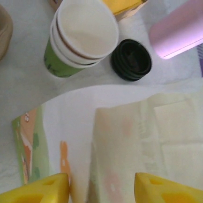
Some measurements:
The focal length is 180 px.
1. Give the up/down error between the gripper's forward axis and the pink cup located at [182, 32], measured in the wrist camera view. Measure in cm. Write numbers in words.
Up by five centimetres.
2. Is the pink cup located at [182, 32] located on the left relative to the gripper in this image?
No.
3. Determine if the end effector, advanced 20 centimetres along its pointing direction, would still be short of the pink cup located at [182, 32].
Yes.
